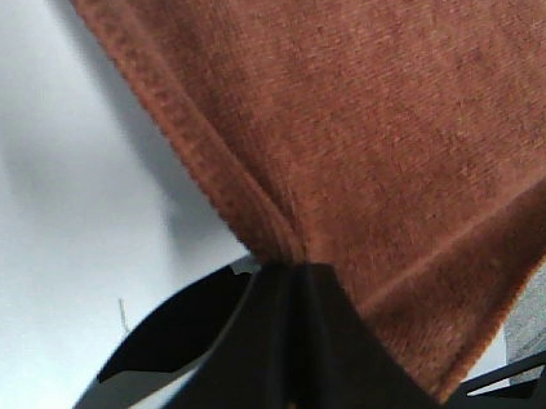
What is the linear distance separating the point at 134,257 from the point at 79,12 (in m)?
0.06

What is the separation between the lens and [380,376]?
8.2cm

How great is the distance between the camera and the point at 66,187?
0.14 m

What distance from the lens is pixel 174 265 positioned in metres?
0.16

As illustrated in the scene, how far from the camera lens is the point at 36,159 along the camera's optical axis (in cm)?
13.2

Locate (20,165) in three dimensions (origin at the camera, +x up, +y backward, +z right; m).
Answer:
(0.008, -0.130, -0.051)

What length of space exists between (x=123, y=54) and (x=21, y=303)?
56mm

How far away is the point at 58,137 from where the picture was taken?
134 millimetres

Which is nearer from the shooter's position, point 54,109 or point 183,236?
point 54,109

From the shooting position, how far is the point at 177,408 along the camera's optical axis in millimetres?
76

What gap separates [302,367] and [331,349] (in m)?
0.01

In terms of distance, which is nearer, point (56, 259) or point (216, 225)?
point (56, 259)

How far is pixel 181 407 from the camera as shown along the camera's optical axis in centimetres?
7.6

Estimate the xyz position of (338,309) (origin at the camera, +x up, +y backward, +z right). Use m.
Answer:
(-0.016, -0.100, 0.010)

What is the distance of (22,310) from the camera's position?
0.14 m

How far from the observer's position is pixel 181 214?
0.507 feet

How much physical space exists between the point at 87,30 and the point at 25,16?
0.49 inches

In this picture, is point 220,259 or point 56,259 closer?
point 56,259

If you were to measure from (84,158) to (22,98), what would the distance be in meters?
0.02

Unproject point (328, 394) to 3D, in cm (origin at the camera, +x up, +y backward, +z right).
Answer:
(-2.2, -7.8, 0.7)
